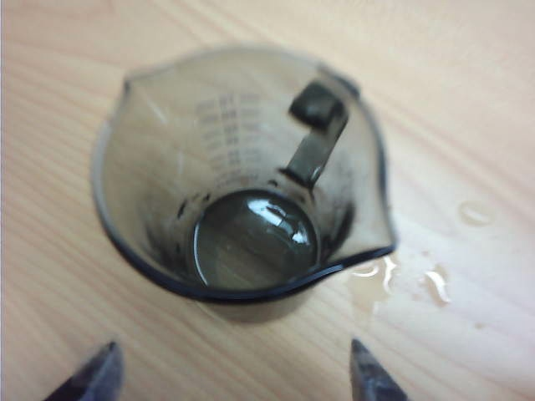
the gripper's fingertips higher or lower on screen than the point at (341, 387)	higher
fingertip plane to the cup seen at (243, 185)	0.06 metres
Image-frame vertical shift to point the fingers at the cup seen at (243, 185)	up
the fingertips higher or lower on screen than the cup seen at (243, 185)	lower
